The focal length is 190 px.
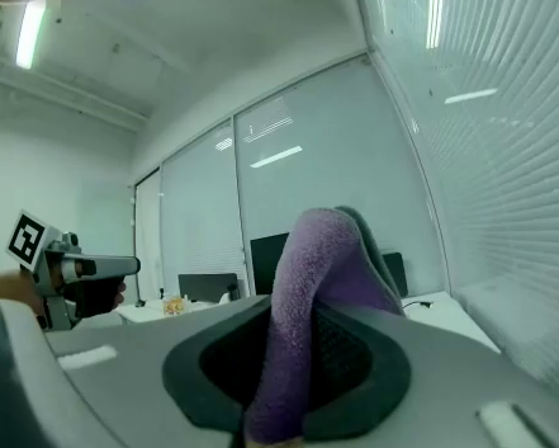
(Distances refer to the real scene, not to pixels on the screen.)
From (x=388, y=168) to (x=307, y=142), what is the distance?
0.590 m

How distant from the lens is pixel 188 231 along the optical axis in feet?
6.308

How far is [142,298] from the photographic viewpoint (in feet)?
8.460

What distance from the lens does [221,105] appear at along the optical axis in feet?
5.778

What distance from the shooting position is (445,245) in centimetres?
83.8

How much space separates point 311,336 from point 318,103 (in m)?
1.521

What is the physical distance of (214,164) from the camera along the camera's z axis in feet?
5.790

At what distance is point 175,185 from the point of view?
2098mm

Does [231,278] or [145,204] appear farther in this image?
[145,204]

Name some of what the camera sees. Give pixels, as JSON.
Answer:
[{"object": "purple cloth", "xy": [311, 264]}]

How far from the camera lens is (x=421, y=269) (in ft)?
3.011

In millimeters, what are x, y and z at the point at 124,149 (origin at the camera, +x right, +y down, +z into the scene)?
(-2748, -1236, 2759)

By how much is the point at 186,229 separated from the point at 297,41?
2175 mm

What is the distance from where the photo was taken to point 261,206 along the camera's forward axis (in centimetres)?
146.4

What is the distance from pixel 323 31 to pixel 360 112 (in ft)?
3.319

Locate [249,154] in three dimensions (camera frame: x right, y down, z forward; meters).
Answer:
(-0.263, -0.584, 1.551)

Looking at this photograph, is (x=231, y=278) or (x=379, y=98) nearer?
(x=379, y=98)

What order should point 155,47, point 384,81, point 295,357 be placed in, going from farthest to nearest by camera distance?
1. point 155,47
2. point 384,81
3. point 295,357
